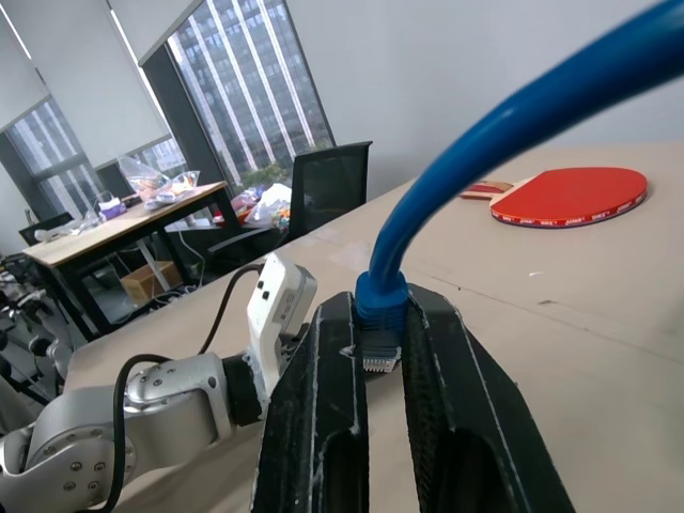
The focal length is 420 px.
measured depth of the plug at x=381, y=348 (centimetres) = 8.8
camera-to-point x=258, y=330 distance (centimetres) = 23.5
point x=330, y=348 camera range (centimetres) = 7.0
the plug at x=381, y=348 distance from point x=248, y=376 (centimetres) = 19.4
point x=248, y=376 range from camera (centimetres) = 26.2
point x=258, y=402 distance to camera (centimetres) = 26.1
